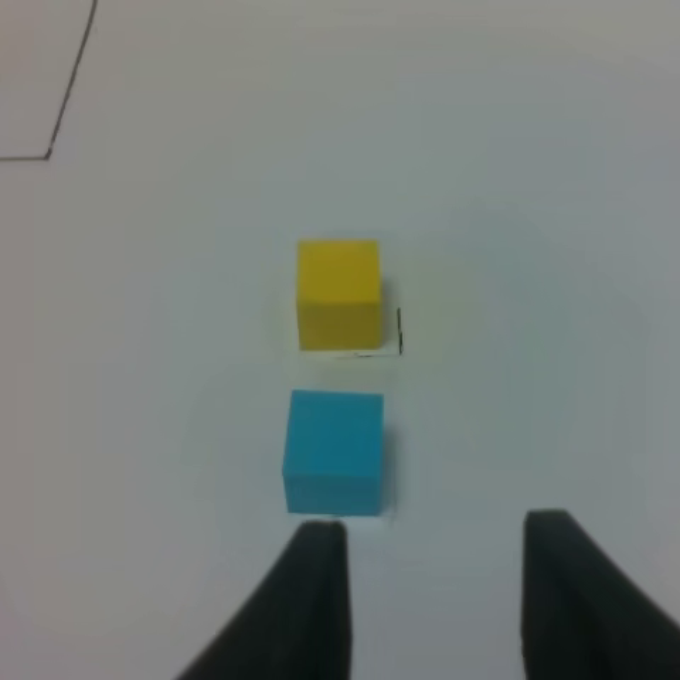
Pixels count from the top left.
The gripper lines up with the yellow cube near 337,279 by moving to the left.
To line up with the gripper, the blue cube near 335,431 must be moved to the right in this image.
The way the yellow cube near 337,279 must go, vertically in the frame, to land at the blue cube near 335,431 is down.
